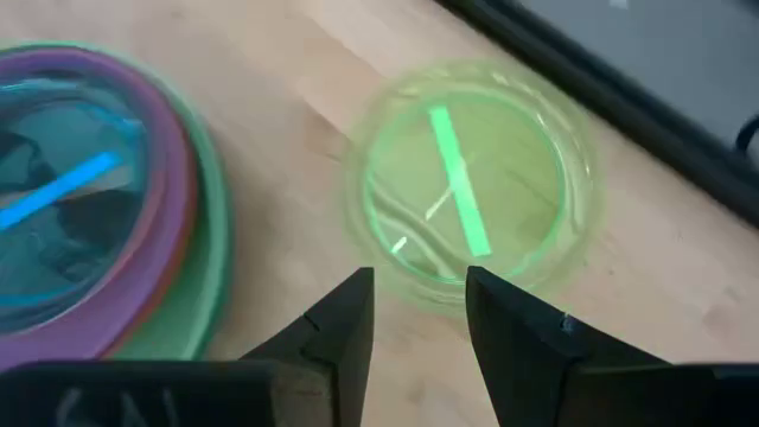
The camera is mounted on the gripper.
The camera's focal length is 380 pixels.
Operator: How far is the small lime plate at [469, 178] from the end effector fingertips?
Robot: 14.4 cm
